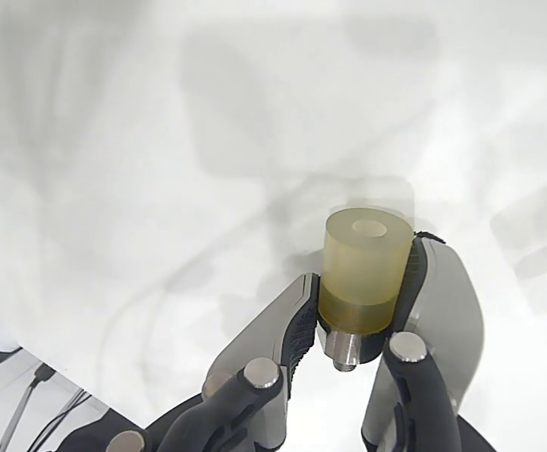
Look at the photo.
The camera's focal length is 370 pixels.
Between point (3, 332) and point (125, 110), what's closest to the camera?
point (125, 110)
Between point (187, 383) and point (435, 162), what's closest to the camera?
point (435, 162)
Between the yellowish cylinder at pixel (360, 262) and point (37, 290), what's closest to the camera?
the yellowish cylinder at pixel (360, 262)
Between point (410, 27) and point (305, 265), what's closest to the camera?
point (410, 27)
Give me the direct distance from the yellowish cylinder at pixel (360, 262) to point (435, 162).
4.3 centimeters
